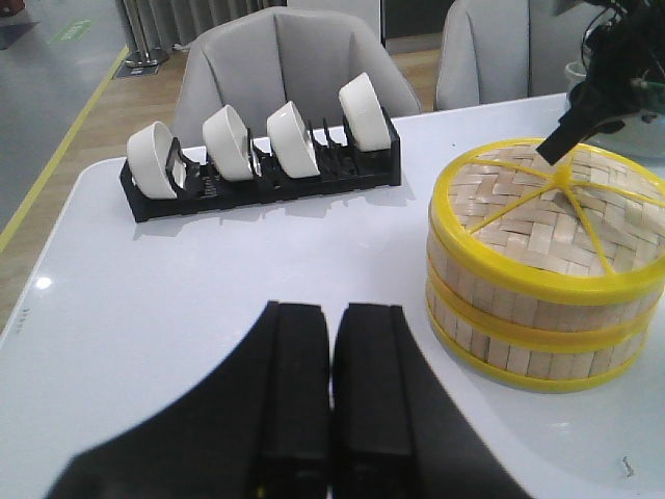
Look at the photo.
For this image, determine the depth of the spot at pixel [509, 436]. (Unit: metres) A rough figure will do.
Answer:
0.44
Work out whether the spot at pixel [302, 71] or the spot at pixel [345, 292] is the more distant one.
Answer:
spot at pixel [302, 71]
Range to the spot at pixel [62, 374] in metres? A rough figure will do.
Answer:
0.54
